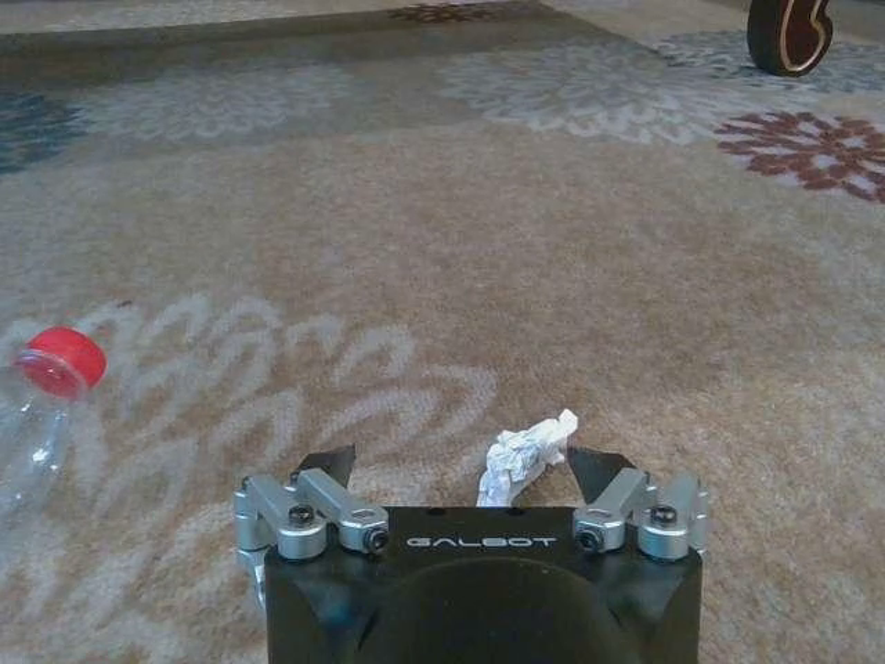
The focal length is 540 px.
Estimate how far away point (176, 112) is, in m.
0.62
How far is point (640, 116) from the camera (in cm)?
58.1
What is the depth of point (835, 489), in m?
0.23
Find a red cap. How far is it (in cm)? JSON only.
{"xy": [65, 345], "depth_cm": 24.1}
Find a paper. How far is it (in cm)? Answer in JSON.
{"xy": [520, 455], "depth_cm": 22.8}
